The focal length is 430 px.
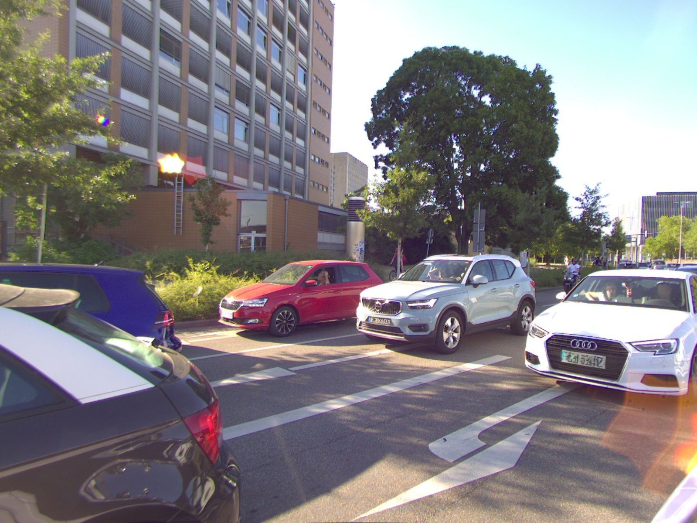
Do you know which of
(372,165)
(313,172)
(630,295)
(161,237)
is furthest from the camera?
(313,172)

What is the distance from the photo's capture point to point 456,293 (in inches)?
282

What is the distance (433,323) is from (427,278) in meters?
1.16

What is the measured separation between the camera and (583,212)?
32032 mm

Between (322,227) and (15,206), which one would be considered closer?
(15,206)

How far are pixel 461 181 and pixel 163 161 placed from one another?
77.8 ft

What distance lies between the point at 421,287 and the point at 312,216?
84.6ft

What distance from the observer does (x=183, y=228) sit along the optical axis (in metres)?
28.8

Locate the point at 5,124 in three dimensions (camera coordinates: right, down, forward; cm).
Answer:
(-584, -224, 746)

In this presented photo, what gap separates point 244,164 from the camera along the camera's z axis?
4537 centimetres

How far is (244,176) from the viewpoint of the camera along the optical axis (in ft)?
149

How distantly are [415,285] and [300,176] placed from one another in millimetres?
52272

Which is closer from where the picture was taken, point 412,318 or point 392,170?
point 412,318

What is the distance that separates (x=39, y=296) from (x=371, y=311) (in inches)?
229

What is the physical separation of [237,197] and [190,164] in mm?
12547

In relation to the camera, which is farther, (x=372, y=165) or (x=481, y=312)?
(x=372, y=165)

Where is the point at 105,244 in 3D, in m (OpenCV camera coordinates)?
(-13.89, -0.93, 25.02)

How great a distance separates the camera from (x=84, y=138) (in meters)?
9.96

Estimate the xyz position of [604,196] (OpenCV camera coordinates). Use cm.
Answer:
(1890, -455, 3143)

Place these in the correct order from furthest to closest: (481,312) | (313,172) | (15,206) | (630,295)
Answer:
(313,172), (15,206), (481,312), (630,295)

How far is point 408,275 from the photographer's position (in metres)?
8.67

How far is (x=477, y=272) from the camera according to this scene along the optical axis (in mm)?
8501

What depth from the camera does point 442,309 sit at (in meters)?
6.87
